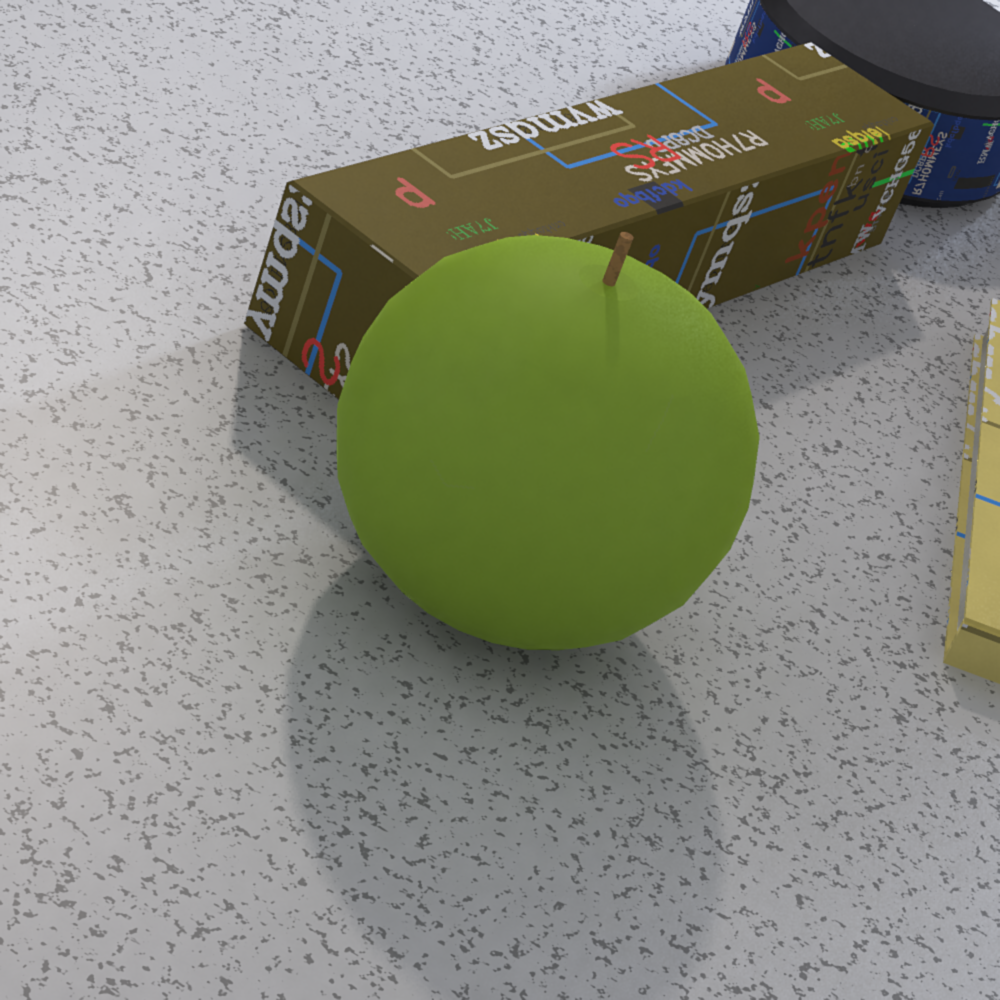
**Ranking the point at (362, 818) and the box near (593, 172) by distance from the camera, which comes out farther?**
The box near (593, 172)

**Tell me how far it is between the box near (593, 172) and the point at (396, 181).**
53 mm

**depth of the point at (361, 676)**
517 mm

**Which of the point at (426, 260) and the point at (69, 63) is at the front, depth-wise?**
The point at (426, 260)

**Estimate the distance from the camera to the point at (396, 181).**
593 mm

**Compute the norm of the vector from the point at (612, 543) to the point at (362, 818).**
65 mm

